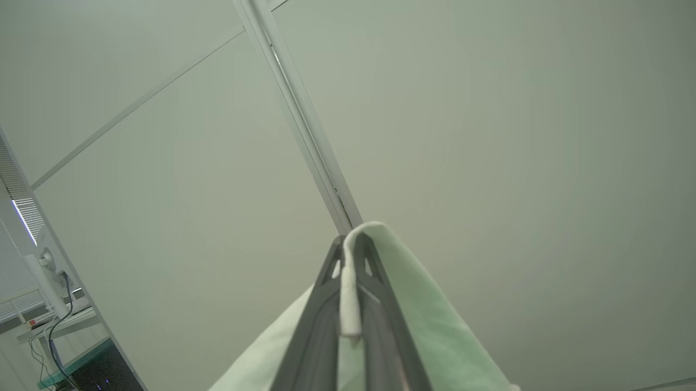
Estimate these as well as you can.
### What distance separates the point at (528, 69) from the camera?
52.6 centimeters

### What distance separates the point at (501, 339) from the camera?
65.2 centimeters

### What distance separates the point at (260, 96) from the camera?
64.9 centimeters

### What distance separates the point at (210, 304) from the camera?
82.9 centimeters

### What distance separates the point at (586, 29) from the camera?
48.9 centimeters

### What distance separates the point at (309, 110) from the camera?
63.7 centimeters

